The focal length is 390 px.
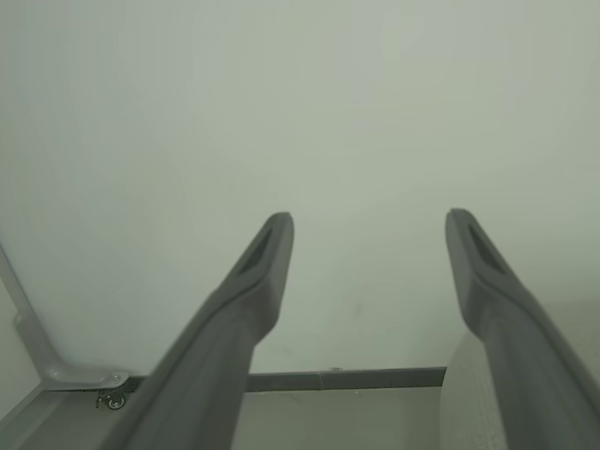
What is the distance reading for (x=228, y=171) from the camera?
0.726 m

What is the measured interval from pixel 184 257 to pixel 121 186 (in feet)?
0.592

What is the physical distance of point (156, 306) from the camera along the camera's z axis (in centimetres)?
90.3

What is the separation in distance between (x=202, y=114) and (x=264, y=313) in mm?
659

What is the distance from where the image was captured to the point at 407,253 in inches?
27.45

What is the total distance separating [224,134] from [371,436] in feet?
2.099

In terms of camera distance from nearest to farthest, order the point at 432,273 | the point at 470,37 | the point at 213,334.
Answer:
the point at 213,334, the point at 470,37, the point at 432,273

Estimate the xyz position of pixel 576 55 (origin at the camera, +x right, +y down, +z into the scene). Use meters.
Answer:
(0.391, -0.242, 0.494)

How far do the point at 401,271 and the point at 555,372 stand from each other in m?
0.678

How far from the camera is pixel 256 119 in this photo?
67.1cm

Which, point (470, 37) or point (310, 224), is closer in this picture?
point (470, 37)

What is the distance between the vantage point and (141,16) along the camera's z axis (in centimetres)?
65.4

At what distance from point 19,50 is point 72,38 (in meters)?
0.117

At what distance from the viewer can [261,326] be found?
9.0 centimetres

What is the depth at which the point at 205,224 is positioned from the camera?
2.575ft

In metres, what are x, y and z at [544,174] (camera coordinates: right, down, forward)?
(0.399, -0.084, 0.576)

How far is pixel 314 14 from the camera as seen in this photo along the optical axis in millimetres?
576

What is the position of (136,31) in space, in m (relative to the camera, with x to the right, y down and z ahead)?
(-0.262, -0.315, 0.666)

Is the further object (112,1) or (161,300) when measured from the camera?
(161,300)

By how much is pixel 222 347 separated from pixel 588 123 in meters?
0.661

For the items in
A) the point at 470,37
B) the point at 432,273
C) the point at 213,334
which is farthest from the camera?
the point at 432,273

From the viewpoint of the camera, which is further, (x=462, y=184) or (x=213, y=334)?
(x=462, y=184)

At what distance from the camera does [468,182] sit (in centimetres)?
61.5
